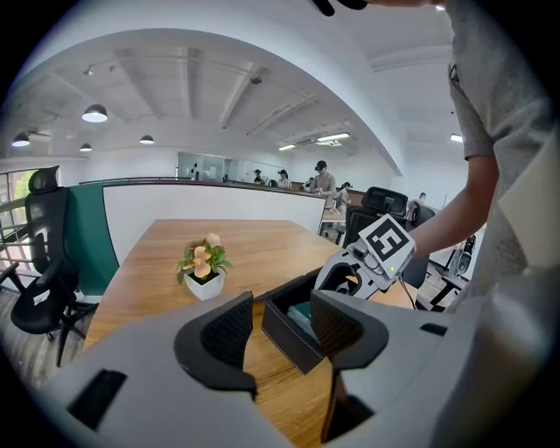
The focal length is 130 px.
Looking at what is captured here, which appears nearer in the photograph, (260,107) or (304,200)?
(304,200)

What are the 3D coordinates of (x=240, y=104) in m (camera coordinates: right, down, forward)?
(-1.261, -3.881, 3.293)

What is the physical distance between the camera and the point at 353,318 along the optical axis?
0.062 metres

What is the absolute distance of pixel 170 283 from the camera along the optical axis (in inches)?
10.94

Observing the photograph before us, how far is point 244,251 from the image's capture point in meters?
0.524

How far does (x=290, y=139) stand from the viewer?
526.3 centimetres

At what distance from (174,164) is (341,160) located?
684.3cm

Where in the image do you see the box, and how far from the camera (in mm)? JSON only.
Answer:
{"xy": [289, 339], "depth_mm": 169}

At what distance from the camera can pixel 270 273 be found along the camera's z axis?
16.54 inches

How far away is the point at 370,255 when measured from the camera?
0.196m

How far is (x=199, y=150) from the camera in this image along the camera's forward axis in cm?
474.3

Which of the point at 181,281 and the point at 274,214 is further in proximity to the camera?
the point at 274,214

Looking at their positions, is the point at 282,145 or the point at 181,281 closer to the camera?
the point at 181,281

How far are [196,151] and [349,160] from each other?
20.330ft

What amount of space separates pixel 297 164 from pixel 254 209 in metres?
5.503

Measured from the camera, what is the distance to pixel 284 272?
0.437 metres

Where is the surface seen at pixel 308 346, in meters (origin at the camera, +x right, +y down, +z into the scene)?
(0.039, 0.165, 0.140)

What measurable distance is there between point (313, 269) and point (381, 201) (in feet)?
2.437
